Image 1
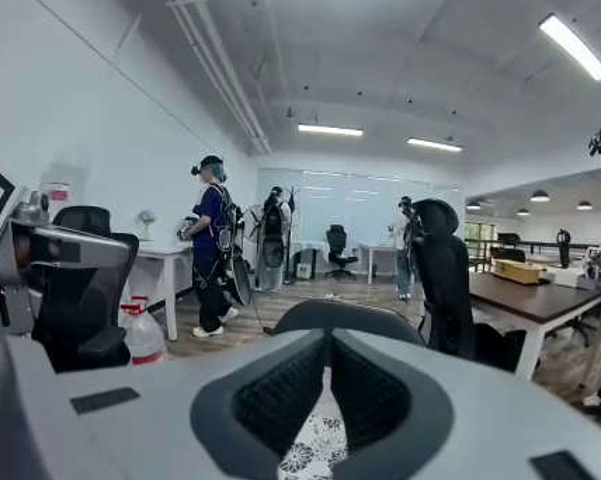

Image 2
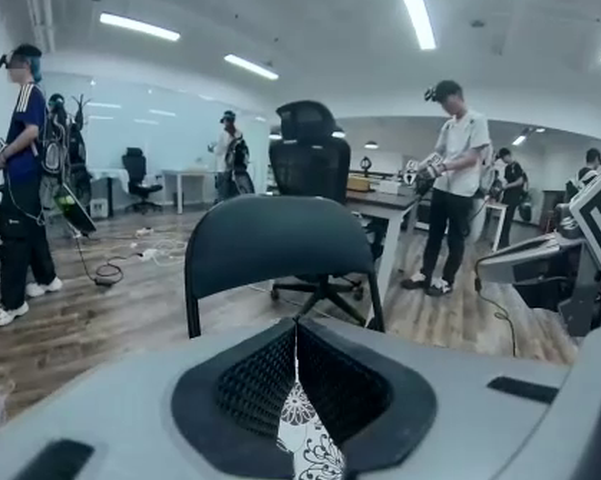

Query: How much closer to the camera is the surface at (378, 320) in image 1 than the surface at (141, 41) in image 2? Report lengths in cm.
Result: 167.6 cm
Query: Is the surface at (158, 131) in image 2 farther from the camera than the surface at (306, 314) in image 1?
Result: yes
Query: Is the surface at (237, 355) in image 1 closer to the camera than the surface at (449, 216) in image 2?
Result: yes
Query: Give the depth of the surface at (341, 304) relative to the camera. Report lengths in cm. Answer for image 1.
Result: about 55.3 cm
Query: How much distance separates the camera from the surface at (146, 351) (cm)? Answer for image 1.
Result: about 94.2 cm
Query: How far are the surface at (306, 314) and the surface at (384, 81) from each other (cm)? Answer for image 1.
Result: about 380.3 cm
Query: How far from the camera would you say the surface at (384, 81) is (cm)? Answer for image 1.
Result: about 275.7 cm
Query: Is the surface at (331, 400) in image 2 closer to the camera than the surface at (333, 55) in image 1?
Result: yes
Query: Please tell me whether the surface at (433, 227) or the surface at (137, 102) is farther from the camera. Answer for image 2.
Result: the surface at (137, 102)
